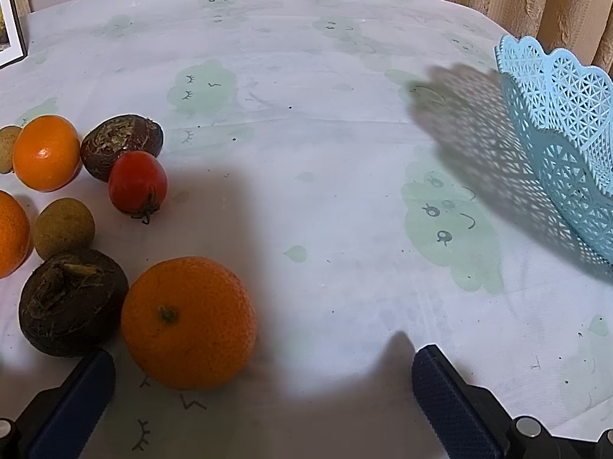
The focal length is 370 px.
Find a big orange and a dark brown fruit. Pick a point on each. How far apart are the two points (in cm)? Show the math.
Big orange: pixel (188, 322), depth ≈ 9.1 cm
Dark brown fruit: pixel (73, 300), depth ≈ 10.5 cm
Difference in the image plane ≈ 4.1 cm
Depth difference = 10.5 − 9.1 = 1.4 cm
Straight-line distance = √(difference in the image plane² + depth difference²) = √(4.1² + 1.4²) = 4.3 cm
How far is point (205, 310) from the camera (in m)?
0.09
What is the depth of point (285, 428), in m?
0.10
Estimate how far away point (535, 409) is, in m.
0.10
